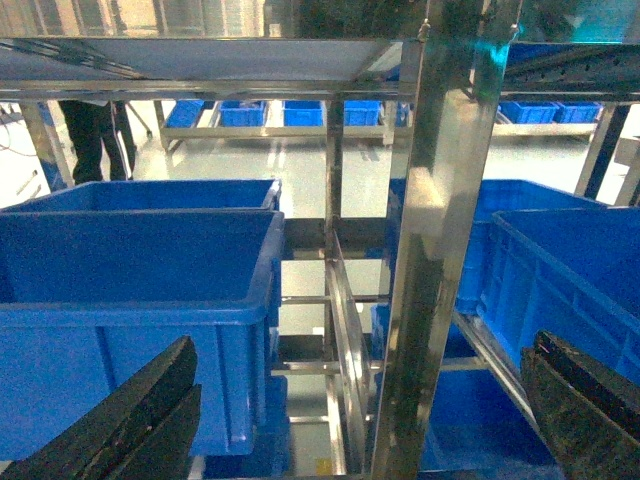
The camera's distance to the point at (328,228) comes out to 102cm.
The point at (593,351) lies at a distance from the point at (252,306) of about 31cm.
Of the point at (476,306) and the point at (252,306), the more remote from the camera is the point at (476,306).
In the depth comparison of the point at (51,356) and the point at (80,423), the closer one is the point at (80,423).
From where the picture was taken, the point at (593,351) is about 37cm away.
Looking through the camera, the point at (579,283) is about 39cm away.
